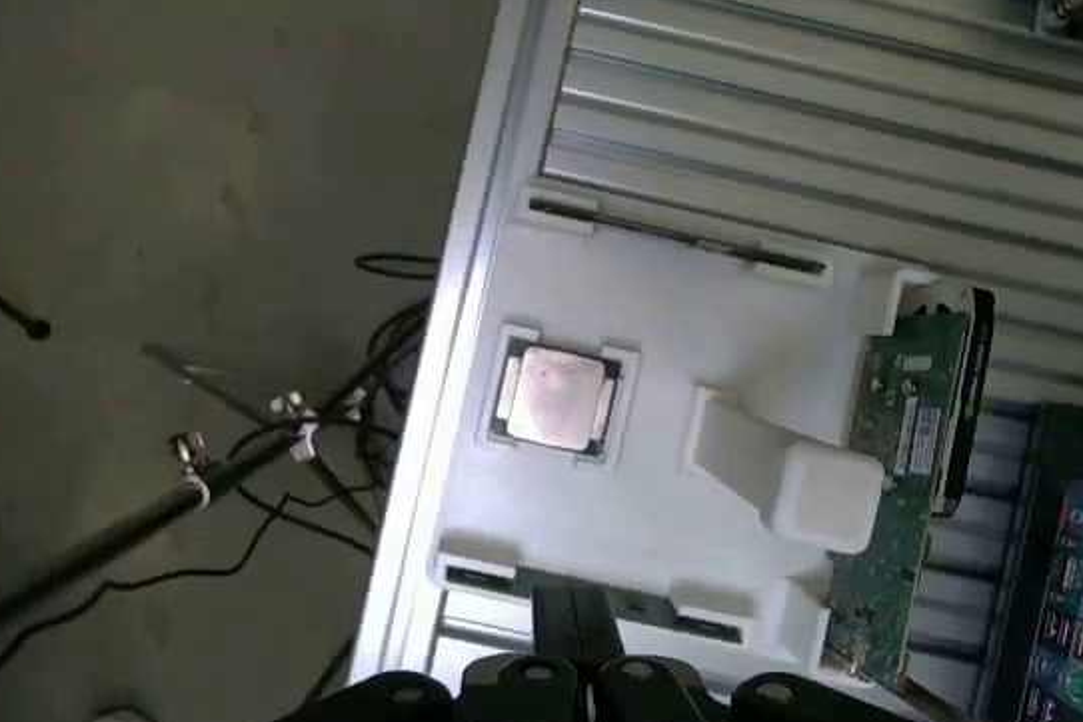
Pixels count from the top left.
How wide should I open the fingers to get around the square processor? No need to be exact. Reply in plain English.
My estimate is 2 inches.
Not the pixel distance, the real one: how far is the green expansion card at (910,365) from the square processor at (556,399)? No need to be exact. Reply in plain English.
Close to 6 inches.
